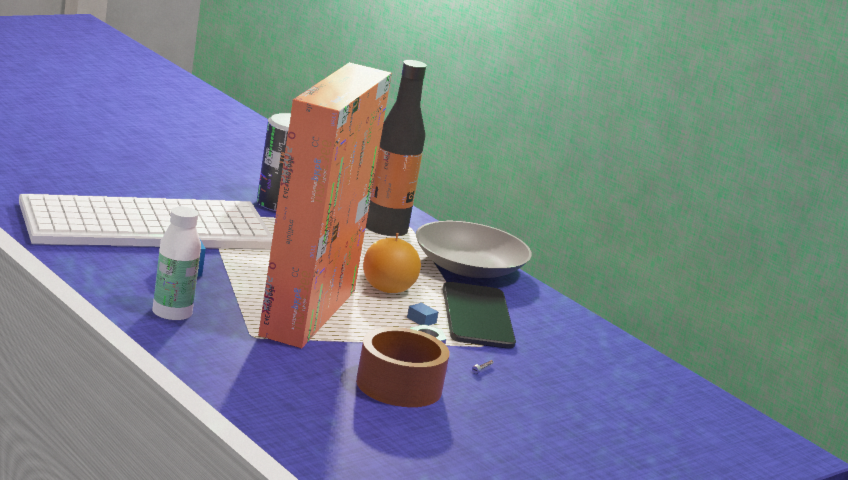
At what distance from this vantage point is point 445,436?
164.1 centimetres

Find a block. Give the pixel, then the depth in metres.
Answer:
[422, 314], 1.877 metres

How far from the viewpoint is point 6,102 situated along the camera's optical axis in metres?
2.366

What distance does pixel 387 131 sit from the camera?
2086 millimetres

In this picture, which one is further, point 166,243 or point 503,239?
point 503,239

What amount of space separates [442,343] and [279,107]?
4.072 ft

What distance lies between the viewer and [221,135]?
2395mm

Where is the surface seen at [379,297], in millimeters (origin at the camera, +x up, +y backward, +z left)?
(-70, -1937, 54)

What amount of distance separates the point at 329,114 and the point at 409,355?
0.283 meters

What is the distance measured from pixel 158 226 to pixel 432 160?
27.61 inches

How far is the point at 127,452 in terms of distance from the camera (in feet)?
4.319

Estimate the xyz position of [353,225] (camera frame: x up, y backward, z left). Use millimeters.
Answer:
(17, -1850, 81)

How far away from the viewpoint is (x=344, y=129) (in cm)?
170.6

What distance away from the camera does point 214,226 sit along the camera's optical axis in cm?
201.1

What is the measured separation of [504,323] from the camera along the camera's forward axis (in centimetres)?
190.9

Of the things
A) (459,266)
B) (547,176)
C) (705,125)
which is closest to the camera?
(459,266)

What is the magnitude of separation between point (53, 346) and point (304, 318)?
409mm

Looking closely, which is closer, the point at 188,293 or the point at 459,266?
the point at 188,293
